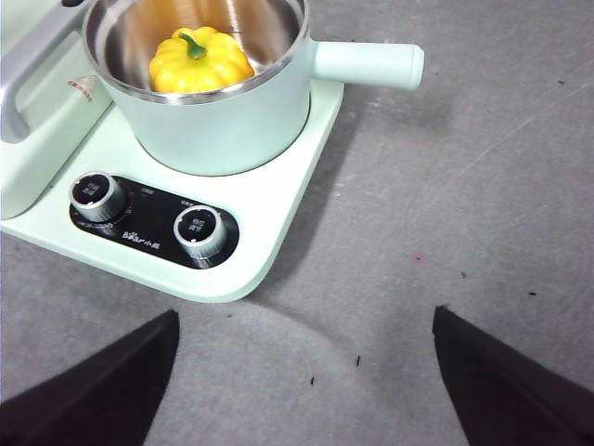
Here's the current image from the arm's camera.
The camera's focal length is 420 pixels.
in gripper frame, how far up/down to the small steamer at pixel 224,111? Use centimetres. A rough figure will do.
up by 4 centimetres

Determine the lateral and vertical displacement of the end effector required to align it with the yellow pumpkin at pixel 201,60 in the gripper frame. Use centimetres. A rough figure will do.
left by 8 centimetres, up by 7 centimetres

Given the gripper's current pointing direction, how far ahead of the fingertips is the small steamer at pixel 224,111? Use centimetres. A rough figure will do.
17 centimetres

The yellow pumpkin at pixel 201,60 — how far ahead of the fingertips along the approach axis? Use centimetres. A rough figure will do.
24 centimetres

